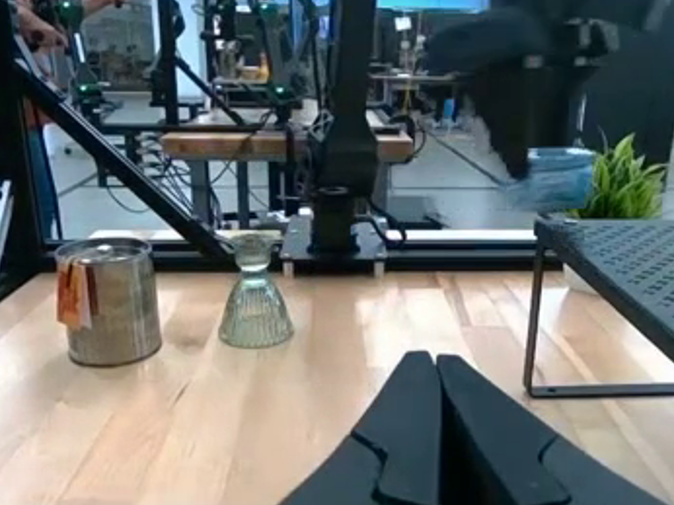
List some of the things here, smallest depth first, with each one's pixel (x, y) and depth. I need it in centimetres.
silver metal can: [123, 324]; 52.0 cm
clear ribbed glass vase: [256, 316]; 57.5 cm
green potted plant: [624, 186]; 66.0 cm
wooden workbench: [184, 145]; 183.4 cm

